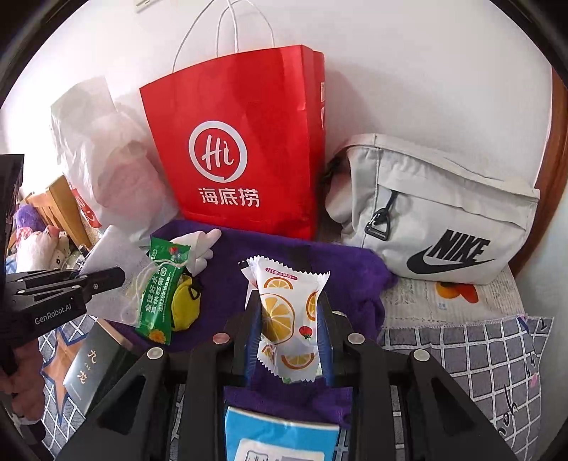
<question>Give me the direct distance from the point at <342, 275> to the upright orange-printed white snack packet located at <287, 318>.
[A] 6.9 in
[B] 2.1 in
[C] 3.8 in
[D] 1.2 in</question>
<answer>[A]</answer>
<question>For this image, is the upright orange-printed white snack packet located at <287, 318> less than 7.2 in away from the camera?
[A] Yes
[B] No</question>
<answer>[A]</answer>
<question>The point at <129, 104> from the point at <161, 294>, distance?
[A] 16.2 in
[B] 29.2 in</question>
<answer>[A]</answer>
